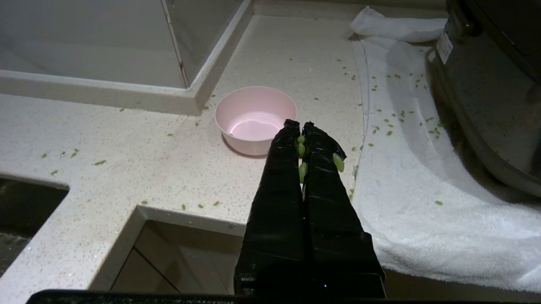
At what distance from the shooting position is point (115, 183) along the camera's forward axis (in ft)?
1.219

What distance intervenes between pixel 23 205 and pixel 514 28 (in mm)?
714

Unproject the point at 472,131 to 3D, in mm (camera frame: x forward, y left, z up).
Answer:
(344, -255, 26)

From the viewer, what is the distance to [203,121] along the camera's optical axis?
1.471 feet

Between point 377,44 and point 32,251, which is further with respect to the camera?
point 377,44

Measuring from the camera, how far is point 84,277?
0.980 ft

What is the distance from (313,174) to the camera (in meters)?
0.103

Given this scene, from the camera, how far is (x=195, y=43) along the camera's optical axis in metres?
0.442

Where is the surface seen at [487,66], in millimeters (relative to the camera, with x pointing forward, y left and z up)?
(319, -254, 100)

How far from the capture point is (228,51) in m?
0.571

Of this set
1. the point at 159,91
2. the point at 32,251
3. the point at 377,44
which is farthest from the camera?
the point at 377,44

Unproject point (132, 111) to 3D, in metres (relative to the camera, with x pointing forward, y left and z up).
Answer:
(0.460, 0.232, 0.069)

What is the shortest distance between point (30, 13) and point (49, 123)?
16.1 centimetres

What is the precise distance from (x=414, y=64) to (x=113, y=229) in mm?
578

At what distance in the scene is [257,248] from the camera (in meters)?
0.074

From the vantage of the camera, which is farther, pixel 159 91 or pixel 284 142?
pixel 159 91

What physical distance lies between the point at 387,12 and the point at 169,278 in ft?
2.529

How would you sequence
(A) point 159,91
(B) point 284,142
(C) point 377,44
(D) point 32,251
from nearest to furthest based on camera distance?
1. (B) point 284,142
2. (D) point 32,251
3. (A) point 159,91
4. (C) point 377,44

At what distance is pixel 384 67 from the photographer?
54.2 centimetres

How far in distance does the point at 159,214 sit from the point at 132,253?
0.075 meters

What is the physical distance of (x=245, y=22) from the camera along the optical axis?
0.662 meters

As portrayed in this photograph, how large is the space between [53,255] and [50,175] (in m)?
0.125

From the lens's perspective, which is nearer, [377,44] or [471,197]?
[471,197]
